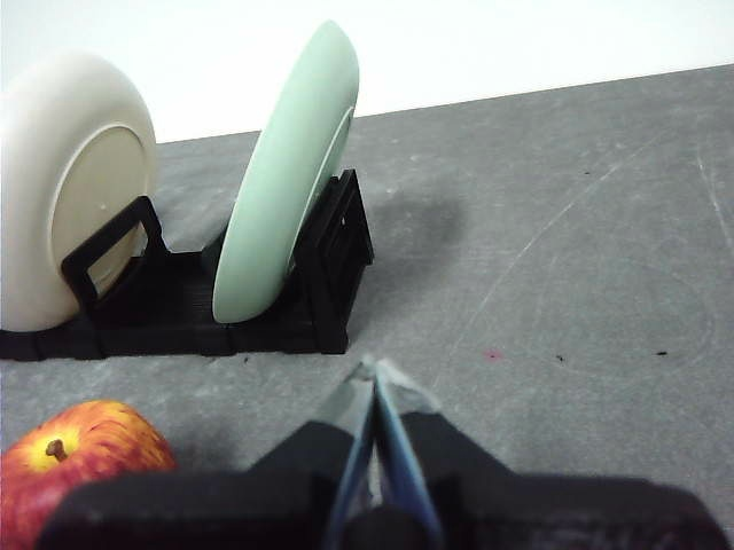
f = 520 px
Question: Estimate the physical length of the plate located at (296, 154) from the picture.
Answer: 17.6 centimeters.

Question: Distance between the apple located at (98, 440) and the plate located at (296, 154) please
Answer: 15.1 centimeters.

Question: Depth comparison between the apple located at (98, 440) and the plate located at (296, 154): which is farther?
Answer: The plate.

